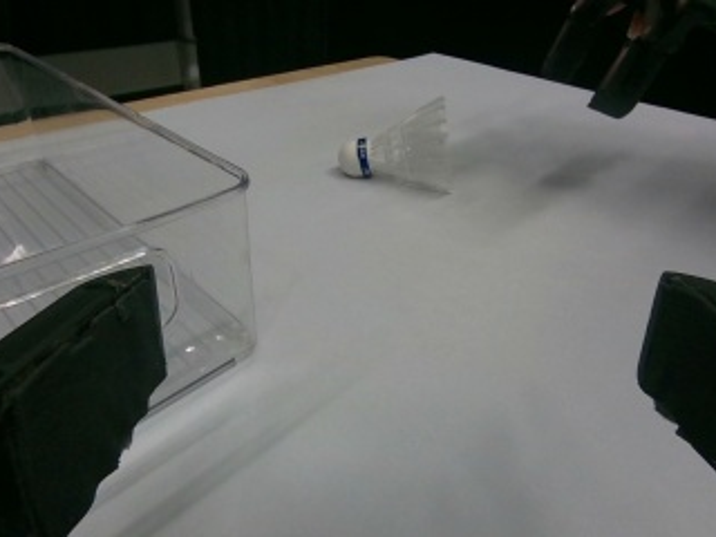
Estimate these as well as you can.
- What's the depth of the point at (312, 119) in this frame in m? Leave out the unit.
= 0.438
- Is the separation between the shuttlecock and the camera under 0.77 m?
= yes
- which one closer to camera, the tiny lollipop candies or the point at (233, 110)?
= can't see any tiny lollipop candies
